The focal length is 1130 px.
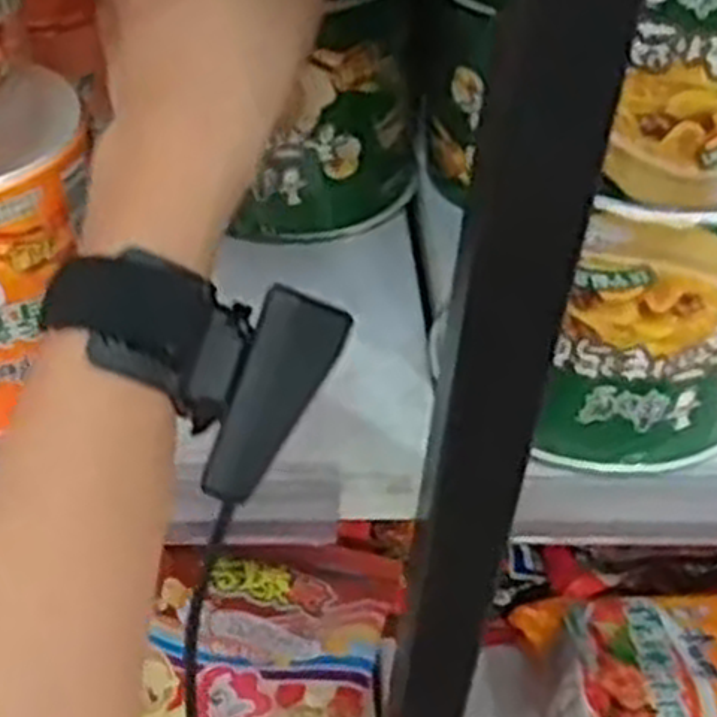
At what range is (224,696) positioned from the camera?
0.54m

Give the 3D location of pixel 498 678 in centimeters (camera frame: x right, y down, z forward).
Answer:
(8.9, 20.5, 71.5)

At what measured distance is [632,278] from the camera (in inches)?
15.90

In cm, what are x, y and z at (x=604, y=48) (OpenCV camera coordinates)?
(5.8, -7.3, 29.4)

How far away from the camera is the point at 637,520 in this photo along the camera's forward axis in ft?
1.50

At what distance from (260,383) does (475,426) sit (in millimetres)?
71

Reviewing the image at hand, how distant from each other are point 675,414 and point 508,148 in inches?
6.46

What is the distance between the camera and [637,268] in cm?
40.2

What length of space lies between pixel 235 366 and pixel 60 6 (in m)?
0.22

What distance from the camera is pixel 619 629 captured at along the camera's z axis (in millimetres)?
650

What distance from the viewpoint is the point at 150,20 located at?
35.7cm

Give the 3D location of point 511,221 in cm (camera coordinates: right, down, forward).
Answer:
(4.1, -3.7, 32.7)

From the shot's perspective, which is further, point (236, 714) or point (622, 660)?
point (622, 660)

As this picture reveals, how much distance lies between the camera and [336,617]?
0.58 meters

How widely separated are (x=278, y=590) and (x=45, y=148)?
272mm

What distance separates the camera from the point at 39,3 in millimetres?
475

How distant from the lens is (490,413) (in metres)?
0.37

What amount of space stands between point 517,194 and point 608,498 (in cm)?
17.2

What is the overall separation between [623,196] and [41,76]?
0.22m
